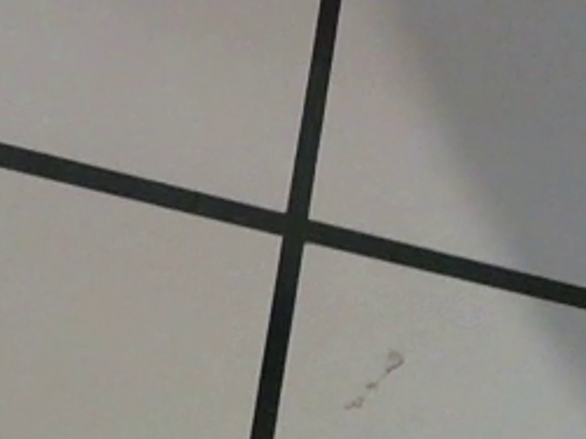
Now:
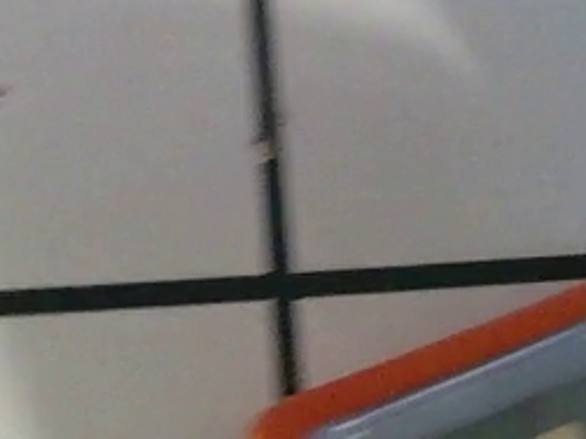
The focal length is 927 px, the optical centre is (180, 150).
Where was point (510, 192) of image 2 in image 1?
out of view
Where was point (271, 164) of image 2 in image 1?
out of view
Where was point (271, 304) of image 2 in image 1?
out of view
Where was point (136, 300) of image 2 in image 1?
out of view
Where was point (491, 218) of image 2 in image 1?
out of view
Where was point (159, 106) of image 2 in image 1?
out of view
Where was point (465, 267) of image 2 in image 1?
out of view
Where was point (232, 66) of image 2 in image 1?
out of view
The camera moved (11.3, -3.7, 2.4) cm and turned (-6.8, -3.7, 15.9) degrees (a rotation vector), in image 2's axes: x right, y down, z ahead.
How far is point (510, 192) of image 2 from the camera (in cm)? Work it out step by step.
Same point in image 1: out of view, so can't triangulate
Depth by eye ≈ 14.6 cm
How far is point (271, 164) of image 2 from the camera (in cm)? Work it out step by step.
Same point in image 1: out of view, so can't triangulate
Depth by eye ≈ 14.3 cm
